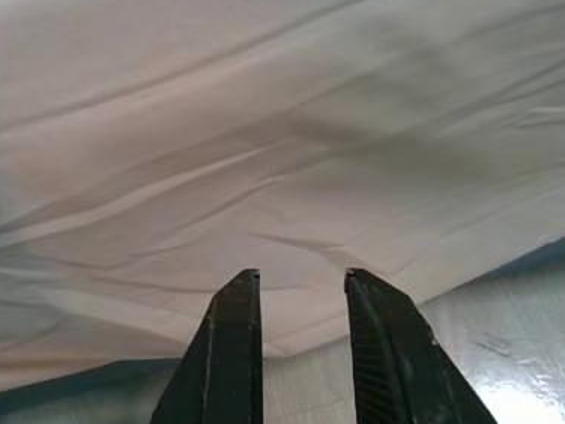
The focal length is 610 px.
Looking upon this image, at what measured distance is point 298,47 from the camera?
0.12m

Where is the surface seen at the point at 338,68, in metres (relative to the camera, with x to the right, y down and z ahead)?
(0.011, -0.029, 0.124)

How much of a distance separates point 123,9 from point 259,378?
2.66 inches

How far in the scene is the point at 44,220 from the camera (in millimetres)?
135

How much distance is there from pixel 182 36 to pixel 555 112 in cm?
10.2

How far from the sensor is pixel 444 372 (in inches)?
3.08

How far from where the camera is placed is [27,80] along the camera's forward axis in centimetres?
10.8

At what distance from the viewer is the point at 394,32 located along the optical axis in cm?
12.0

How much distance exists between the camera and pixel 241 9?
0.360ft

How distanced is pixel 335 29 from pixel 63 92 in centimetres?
5.3

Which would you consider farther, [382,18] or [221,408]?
[382,18]

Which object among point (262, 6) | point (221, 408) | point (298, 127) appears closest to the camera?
point (221, 408)

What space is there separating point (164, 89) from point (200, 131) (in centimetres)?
1.4

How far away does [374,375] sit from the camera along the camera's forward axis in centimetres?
8.7

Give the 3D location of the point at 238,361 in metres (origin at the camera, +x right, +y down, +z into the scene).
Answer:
(-0.006, 0.020, 0.080)

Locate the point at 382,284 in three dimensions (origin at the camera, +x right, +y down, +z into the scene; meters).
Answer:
(0.017, 0.012, 0.101)

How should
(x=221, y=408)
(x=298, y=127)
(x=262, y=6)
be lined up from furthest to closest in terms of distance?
(x=298, y=127), (x=262, y=6), (x=221, y=408)

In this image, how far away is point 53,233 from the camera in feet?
0.46

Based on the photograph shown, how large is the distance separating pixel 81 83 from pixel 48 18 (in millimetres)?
13

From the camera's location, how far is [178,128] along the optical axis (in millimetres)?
125

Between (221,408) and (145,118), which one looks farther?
(145,118)
